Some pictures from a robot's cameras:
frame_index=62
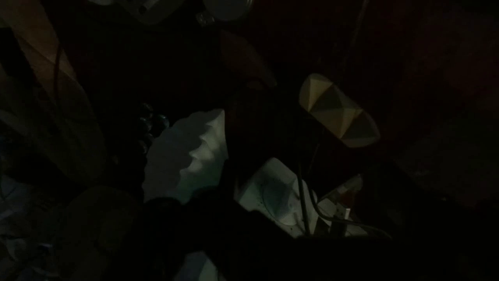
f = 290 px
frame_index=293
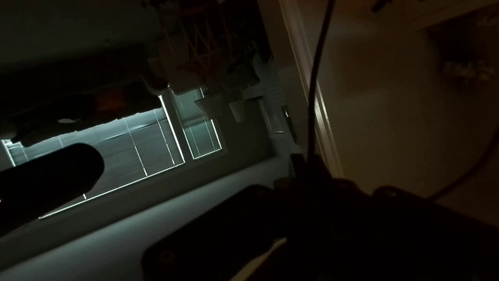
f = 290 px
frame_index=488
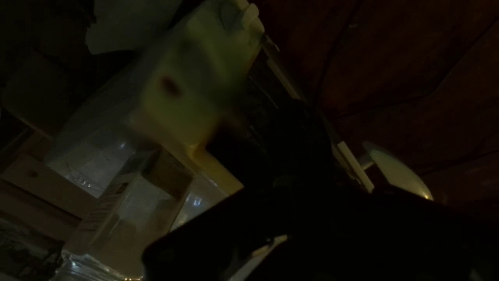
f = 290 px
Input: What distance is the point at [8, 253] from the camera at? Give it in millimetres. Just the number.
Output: 1639
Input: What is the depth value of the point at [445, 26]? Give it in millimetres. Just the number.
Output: 275
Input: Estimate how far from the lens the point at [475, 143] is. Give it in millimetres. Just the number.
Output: 359
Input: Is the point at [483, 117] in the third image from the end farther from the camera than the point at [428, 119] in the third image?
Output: No.
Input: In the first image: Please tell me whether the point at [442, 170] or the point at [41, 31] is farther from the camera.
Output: point at [41, 31]
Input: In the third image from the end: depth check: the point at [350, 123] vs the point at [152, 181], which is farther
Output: point at [152, 181]
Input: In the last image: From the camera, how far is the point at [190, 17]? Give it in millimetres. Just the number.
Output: 236
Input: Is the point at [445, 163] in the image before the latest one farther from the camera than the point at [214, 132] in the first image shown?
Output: Yes.
